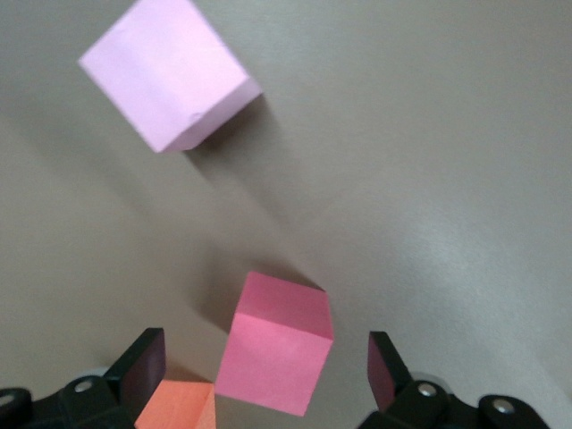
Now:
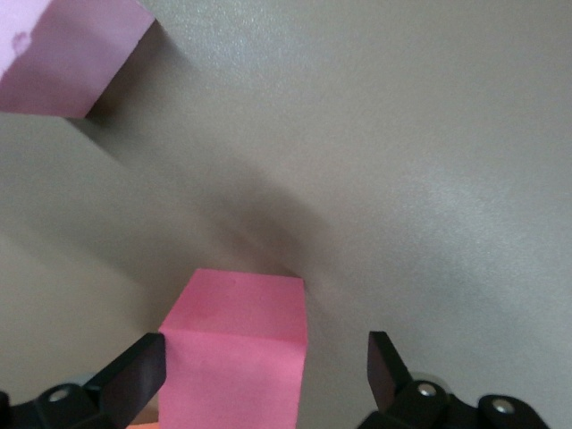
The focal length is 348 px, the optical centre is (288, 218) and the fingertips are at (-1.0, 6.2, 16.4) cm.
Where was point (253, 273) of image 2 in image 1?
[291, 282]
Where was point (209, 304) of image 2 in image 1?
[265, 300]
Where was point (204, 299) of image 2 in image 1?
[260, 297]
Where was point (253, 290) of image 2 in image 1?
[293, 294]
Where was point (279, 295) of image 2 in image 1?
[311, 301]
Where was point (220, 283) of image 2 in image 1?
[269, 286]
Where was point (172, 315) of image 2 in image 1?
[242, 304]
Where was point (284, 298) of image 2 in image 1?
[315, 305]
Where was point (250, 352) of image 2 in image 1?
[293, 339]
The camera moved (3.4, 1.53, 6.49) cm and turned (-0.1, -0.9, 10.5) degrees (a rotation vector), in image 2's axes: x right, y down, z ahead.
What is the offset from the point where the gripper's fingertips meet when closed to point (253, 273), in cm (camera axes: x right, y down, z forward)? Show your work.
Same point in image 1: (291, 282)
Lens distortion: small
Without the rotation = (291, 282) rotated by (0.1, 0.9, -10.5) degrees = (308, 279)
Shift in x = 308 − 253 = 55 px
Pixels from centre = 308 − 288 = 20 px
Depth = (focal length × move right − pixels from centre × move ahead) / shift = (348 × 3.4 − 20 × 6.49) / 55 = (1183.2 − 129.8) / 55 = 1053.4 / 55 = 19.2 cm
Right of the camera = (x − centre x) × depth / focal length = (253 − 288) × 19.2 / 348 = -1.9 cm
Down from the camera = (y − centre y) × depth / focal length = (273 − 218) × 19.2 / 348 = 3.0 cm
Offset = (right, down, depth) − fingertips = (-1.9, 3.0, 19.2) − (-1.0, 6.2, 16.4) = (-0.9, -3.2, 2.8) cm
Between the fingers? no
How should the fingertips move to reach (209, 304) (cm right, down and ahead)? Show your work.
Same point in image 1: (265, 300)
Lens distortion: small
Without the rotation = (265, 300) rotated by (0.1, 0.9, -10.5) degrees = (286, 302)
Shift in x = 286 − 209 = 77 px
Pixels from centre = 286 − 288 = -2 px
Depth = (focal length × move right − pixels from centre × move ahead) / shift = (348 × 3.4 − (-2) × 6.49) / 77 = (1183.2 − (-12.98)) / 77 = 1196.18 / 77 = 15.5 cm
Right of the camera = (x − centre x) × depth / focal length = (209 − 288) × 15.5 / 348 = -3.5 cm
Down from the camera = (y − centre y) × depth / focal length = (304 − 218) × 15.5 / 348 = 3.8 cm
Offset = (right, down, depth) − fingertips = (-3.5, 3.8, 15.5) − (-1.0, 6.2, 16.4) = (-2.5, -2.4, -0.9) cm
Between the fingers? no
